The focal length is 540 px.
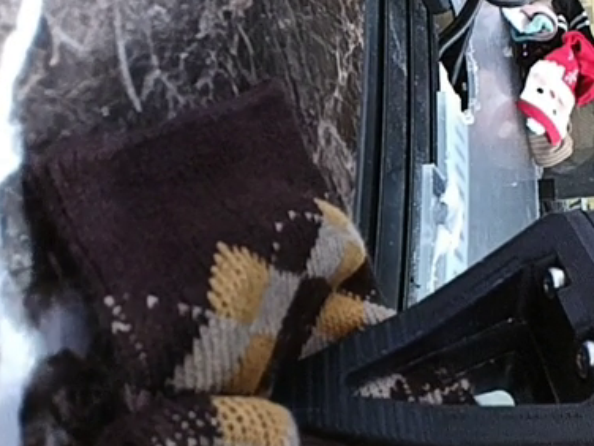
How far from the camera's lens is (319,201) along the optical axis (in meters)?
0.111

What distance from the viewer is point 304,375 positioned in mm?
104

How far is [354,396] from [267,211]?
3.8 centimetres

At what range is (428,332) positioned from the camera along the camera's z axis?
0.110m

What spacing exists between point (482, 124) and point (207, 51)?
0.906 ft

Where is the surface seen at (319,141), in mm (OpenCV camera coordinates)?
(6, -23, 150)

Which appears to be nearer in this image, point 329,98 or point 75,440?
point 75,440

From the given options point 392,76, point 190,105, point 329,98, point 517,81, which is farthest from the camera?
point 517,81

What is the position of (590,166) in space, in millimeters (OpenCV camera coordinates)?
(923, -191, 1541)

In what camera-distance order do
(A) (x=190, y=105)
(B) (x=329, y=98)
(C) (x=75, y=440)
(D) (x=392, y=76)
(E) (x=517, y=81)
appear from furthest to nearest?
(E) (x=517, y=81), (D) (x=392, y=76), (B) (x=329, y=98), (A) (x=190, y=105), (C) (x=75, y=440)

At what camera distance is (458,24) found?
12.07 inches

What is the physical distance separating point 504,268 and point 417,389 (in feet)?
0.107

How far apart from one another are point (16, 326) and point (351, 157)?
0.118 metres

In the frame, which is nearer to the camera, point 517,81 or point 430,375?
point 430,375

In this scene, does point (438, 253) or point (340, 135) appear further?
point (438, 253)

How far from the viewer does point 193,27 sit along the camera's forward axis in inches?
4.22

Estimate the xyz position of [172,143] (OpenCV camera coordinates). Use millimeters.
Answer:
(-22, -14, 93)

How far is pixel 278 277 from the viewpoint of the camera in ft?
0.313

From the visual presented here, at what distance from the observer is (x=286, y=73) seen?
0.453 feet

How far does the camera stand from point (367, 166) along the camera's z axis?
0.176 metres

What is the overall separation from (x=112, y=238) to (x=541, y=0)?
598 mm

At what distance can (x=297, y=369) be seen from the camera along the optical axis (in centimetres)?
10.5
